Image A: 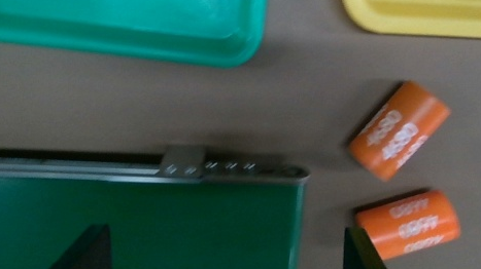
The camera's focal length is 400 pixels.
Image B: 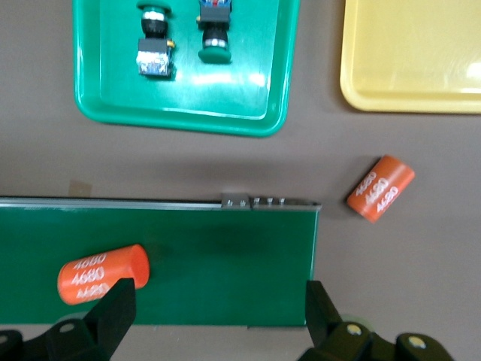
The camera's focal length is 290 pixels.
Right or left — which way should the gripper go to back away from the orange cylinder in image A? Left
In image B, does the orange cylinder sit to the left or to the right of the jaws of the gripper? Left
